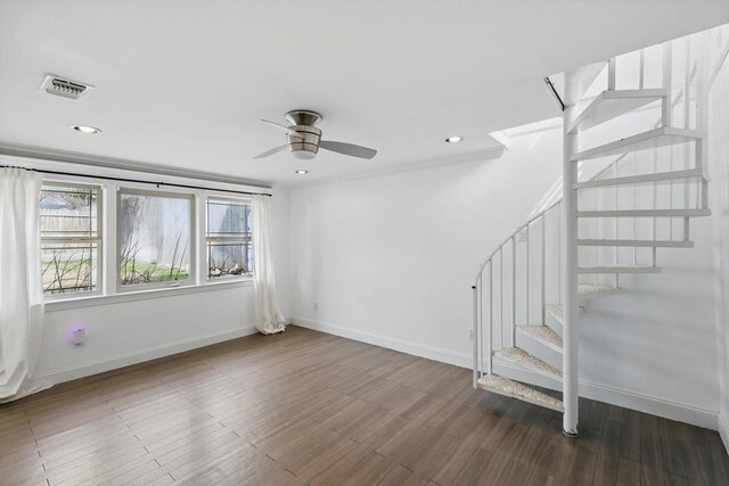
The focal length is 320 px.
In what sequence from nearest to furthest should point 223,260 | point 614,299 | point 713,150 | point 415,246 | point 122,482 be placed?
1. point 122,482
2. point 713,150
3. point 614,299
4. point 415,246
5. point 223,260

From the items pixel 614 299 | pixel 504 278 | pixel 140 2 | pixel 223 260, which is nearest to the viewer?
pixel 140 2

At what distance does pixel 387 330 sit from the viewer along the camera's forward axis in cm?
439

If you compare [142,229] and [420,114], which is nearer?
[420,114]

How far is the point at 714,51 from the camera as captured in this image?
2.21 m

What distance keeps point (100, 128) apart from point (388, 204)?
307 centimetres

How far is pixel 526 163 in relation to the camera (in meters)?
3.27

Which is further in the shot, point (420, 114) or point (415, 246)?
point (415, 246)

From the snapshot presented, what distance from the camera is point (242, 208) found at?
5215mm

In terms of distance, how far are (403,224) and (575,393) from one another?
8.26 feet

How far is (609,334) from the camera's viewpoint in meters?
2.82

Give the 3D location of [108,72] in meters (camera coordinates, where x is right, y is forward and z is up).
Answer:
(-1.41, 1.77, 0.94)

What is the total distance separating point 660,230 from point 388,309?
114 inches

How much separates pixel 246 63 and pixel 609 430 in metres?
3.52

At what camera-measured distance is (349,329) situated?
4848 millimetres

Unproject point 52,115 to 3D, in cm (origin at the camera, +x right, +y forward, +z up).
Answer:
(-226, 234, 93)

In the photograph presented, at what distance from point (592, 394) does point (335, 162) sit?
3527 mm

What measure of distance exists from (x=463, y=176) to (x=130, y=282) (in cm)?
431

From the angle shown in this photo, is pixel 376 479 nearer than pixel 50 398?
Yes

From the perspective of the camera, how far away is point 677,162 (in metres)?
2.48

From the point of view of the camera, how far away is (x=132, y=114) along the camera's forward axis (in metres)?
2.36

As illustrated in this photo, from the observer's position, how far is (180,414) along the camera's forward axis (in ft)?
9.00

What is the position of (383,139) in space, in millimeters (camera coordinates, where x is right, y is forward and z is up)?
(178, 3043, 979)
